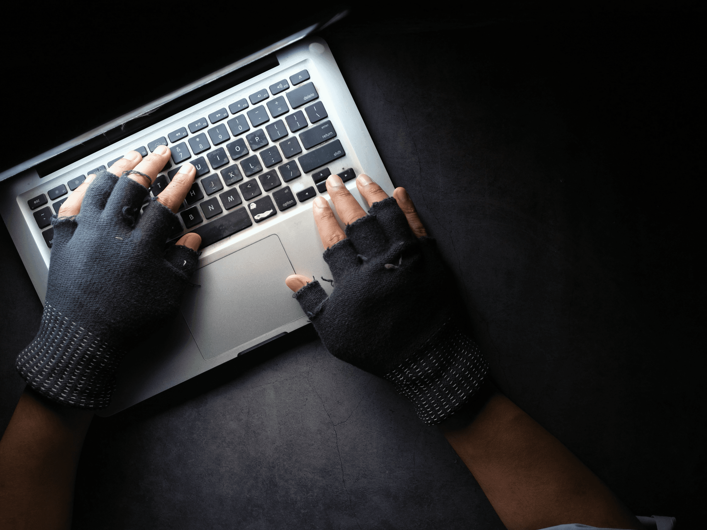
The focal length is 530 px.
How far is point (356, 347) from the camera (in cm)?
47.7
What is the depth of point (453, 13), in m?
0.500
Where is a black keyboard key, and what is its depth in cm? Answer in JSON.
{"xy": [223, 227], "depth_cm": 47.5}
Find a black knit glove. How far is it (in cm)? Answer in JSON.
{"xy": [103, 290], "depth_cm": 46.6}
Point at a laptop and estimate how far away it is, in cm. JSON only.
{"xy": [227, 201], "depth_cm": 47.5}
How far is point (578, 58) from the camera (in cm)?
52.0
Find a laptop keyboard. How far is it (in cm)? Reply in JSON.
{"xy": [236, 161], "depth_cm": 47.5}
